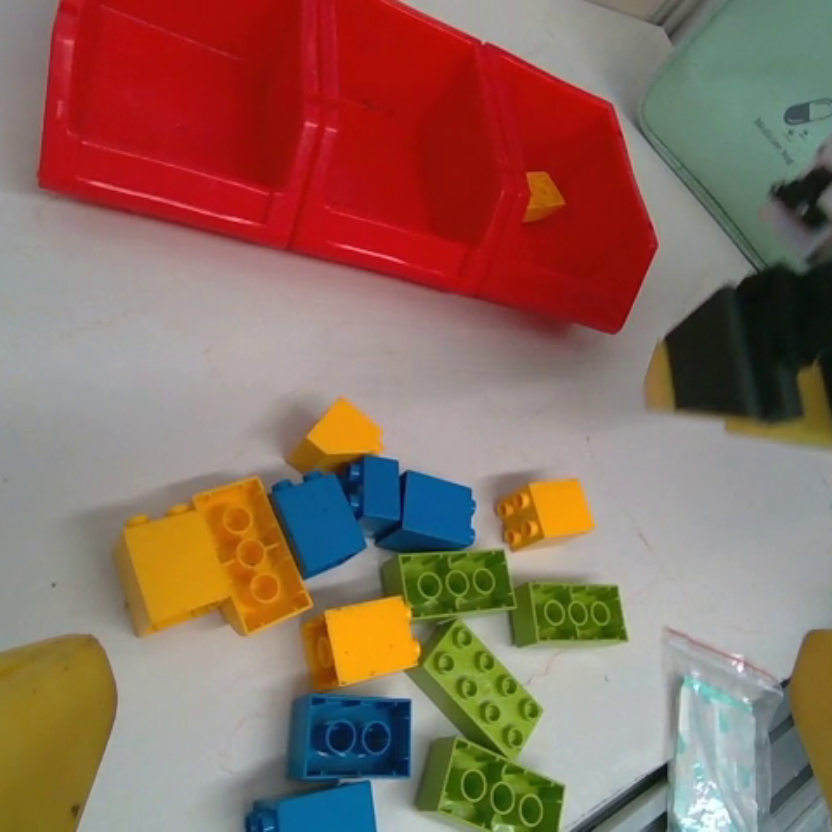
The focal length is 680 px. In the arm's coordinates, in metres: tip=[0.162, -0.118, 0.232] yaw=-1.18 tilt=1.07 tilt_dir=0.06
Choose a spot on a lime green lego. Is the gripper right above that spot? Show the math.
Lime green lego: at (444, 585)
Where the gripper would land: (160, 758)
Gap right in the image ≈ 0.115 m
Gap up in the image ≈ 0.079 m
Image right, in the arm's axes = (cos(yaw), sin(yaw)) = (cos(-1.18), sin(-1.18)) = (0.381, -0.925)
Image up, in the arm's axes = (-sin(yaw), cos(yaw)) = (0.925, 0.381)
Move = gap right × image right + gap up × image up = 0.115 × (0.381, -0.925) + 0.079 × (0.925, 0.381) = (0.117, -0.076) m
Target = tip + move = (0.162, -0.118) + (0.117, -0.076) = (0.279, -0.194) m
Length of the move = √(0.117² + (-0.076)²) = 0.140 m
Lined up (within 0.02 m)? 0.140 ≥ 0.02, so no
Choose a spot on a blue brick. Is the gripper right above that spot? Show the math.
Blue brick: at (344, 737)
Where the gripper would land: (160, 758)
Gap right in the image ≈ 0.069 m
Gap up in the image ≈ 0.010 m
Image right, in the arm's axes = (cos(yaw), sin(yaw)) = (cos(-1.18), sin(-1.18)) = (0.381, -0.925)
Image up, in the arm's axes = (-sin(yaw), cos(yaw)) = (0.925, 0.381)
Move = gap right × image right + gap up × image up = 0.069 × (0.381, -0.925) + 0.010 × (0.925, 0.381) = (0.036, -0.060) m
Target = tip + move = (0.162, -0.118) + (0.036, -0.060) = (0.198, -0.178) m
Length of the move = √(0.036² + (-0.060)²) = 0.070 m
Lined up (within 0.02 m)? 0.070 ≥ 0.02, so no
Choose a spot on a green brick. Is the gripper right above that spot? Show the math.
Green brick: at (460, 671)
Where the gripper would land: (160, 758)
Gap right in the image ≈ 0.124 m
Gap up in the image ≈ 0.040 m
Image right, in the arm's axes = (cos(yaw), sin(yaw)) = (cos(-1.18), sin(-1.18)) = (0.381, -0.925)
Image up, in the arm's axes = (-sin(yaw), cos(yaw)) = (0.925, 0.381)
Move = gap right × image right + gap up × image up = 0.124 × (0.381, -0.925) + 0.040 × (0.925, 0.381) = (0.084, -0.099) m
Target = tip + move = (0.162, -0.118) + (0.084, -0.099) = (0.246, -0.217) m
Length of the move = √(0.084² + (-0.099)²) = 0.130 m
Lined up (within 0.02 m)? 0.130 ≥ 0.02, so no
